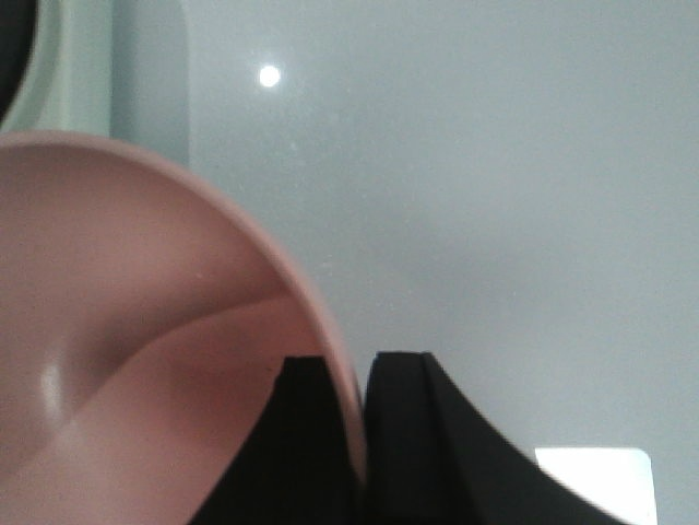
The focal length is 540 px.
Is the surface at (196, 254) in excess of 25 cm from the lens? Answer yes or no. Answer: no
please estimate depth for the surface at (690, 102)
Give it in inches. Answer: 9.0 in
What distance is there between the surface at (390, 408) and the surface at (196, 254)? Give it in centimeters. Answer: 7.2 cm
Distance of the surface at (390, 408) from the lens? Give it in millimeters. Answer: 92 mm
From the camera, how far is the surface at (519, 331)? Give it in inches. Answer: 9.1 in
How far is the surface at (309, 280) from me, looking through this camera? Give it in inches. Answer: 9.4 in
